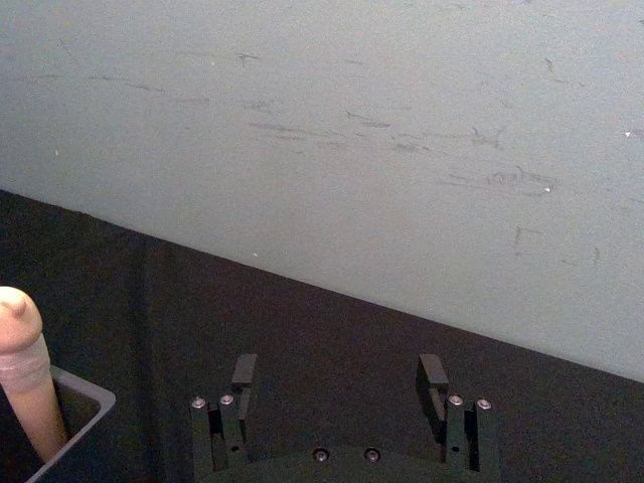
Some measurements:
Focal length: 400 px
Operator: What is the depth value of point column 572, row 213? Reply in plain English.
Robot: Point column 572, row 213 is at a depth of 32.2 cm.
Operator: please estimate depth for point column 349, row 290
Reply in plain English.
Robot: The scene depth at point column 349, row 290 is 43.3 cm.
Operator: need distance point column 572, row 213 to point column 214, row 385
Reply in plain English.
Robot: The direct distance between point column 572, row 213 and point column 214, row 385 works out to 32.0 cm.
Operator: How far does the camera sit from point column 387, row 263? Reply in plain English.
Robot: Point column 387, row 263 is at a depth of 40.2 cm.
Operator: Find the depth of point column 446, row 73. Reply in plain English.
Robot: In camera coordinates, point column 446, row 73 has a depth of 30.9 cm.
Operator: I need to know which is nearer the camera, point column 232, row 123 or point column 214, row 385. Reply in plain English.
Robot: The nearer to the camera, of point column 232, row 123 and point column 214, row 385, is point column 214, row 385.
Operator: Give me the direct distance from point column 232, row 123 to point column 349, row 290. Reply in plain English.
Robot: Measured point to point, point column 232, row 123 and point column 349, row 290 are 21.2 cm apart.
